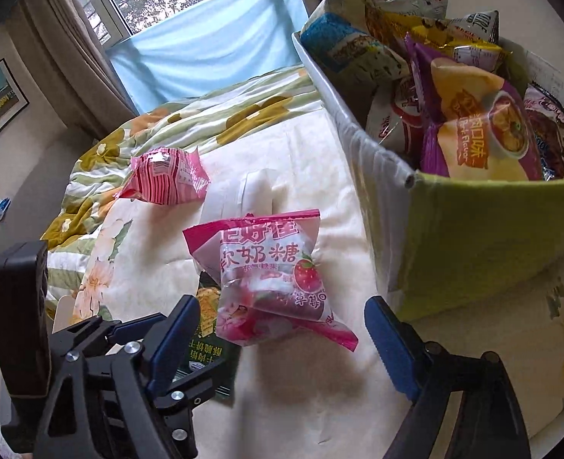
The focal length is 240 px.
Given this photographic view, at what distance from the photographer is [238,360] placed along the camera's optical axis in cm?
14.2

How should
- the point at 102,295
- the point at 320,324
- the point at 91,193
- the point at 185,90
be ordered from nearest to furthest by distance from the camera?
the point at 320,324, the point at 102,295, the point at 91,193, the point at 185,90

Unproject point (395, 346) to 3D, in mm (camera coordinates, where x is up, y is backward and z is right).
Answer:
(-45, -75, 44)

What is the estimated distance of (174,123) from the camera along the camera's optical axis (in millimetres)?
862

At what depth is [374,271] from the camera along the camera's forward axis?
144mm

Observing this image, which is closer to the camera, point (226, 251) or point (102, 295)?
point (226, 251)

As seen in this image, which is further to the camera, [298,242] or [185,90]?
[185,90]

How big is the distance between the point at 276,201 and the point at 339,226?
0.206 feet

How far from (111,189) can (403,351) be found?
108.2 centimetres

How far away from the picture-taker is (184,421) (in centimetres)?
5.8

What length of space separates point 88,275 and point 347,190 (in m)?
0.345

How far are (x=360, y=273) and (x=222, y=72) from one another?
1.490 metres

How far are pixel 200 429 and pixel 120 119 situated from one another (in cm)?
159.5

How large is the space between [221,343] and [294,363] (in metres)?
0.052

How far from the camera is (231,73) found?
3.909 feet

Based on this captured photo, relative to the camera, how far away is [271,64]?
1181 mm

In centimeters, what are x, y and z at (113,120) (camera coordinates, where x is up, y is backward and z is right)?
(69.5, -106.4, -105.5)

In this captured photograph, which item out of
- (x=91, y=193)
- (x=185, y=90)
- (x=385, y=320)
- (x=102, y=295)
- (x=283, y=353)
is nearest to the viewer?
(x=385, y=320)

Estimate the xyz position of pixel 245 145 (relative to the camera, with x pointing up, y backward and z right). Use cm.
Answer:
(11.5, -30.1, -4.9)

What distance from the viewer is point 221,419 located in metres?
0.119

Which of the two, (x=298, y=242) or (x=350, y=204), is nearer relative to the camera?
(x=298, y=242)

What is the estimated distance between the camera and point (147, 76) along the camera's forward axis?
1.076 m

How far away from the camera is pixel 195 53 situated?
3.428 feet
